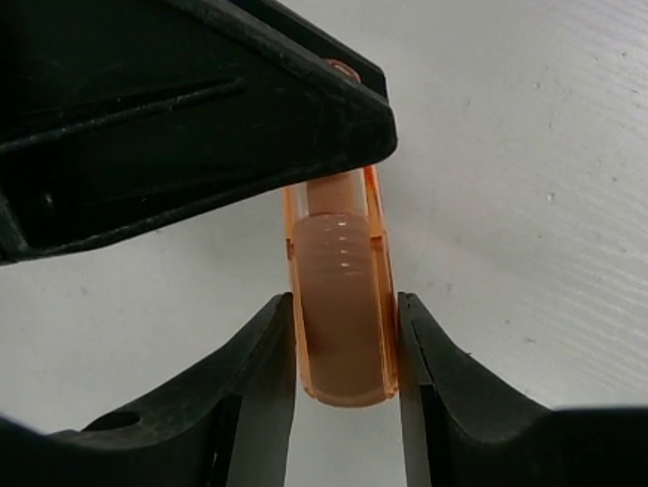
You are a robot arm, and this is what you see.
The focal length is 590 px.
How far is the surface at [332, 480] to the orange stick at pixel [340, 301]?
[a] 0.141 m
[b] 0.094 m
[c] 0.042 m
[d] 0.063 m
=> a
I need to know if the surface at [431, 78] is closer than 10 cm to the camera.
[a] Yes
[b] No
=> b
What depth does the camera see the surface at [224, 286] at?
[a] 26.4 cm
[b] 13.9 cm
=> a
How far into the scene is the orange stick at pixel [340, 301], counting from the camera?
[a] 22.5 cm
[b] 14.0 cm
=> b
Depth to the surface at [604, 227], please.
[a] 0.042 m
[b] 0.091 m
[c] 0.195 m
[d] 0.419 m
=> c
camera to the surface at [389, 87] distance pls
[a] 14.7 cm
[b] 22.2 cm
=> b
